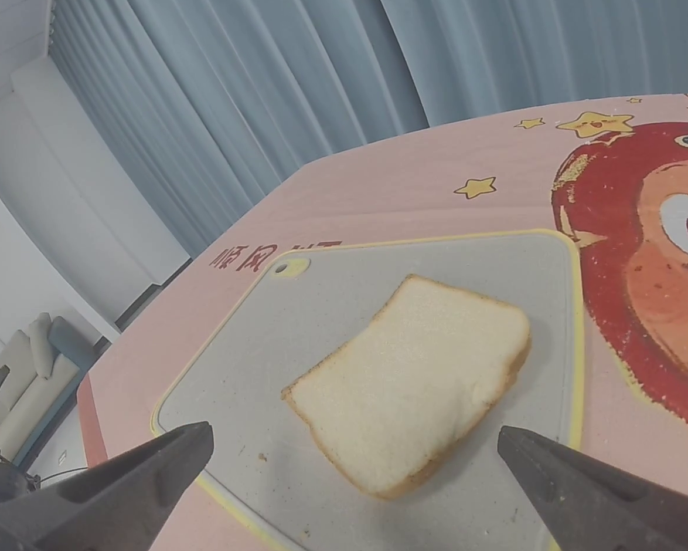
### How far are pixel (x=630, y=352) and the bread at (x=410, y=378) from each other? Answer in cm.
9 centimetres.

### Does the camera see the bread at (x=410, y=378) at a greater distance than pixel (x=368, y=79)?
No.

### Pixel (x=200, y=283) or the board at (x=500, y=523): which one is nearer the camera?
The board at (x=500, y=523).

